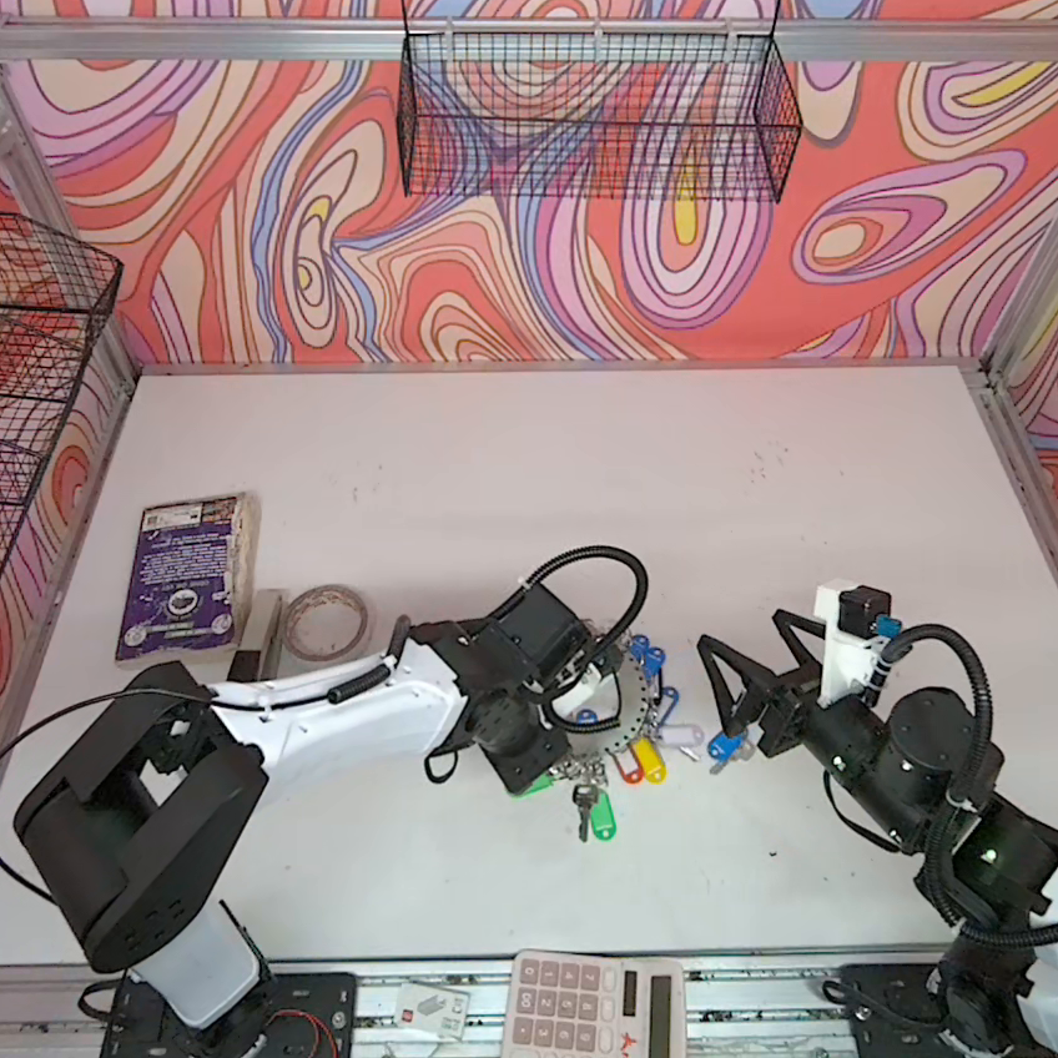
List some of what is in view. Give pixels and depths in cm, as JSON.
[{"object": "round keyring disc with keys", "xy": [640, 746], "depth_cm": 89.7}, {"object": "white pink calculator", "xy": [588, 1042], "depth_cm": 72.0}, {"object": "purple book", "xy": [189, 594], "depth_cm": 97.6}, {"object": "clear tape roll", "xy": [327, 594], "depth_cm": 99.4}]
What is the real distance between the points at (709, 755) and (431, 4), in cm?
80.1
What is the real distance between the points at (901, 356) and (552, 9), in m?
0.698
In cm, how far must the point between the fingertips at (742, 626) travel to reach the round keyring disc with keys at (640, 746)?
19.5
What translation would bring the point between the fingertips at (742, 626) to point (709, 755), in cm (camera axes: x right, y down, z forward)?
-0.6, 14.8, 11.7
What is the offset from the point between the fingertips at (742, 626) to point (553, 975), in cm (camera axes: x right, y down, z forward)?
-16.3, 28.4, -2.4
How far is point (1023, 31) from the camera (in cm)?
95.6
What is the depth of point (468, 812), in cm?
85.8
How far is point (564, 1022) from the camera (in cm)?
73.1
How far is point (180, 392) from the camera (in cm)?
125.1
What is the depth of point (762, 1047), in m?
0.741
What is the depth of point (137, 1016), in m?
0.742
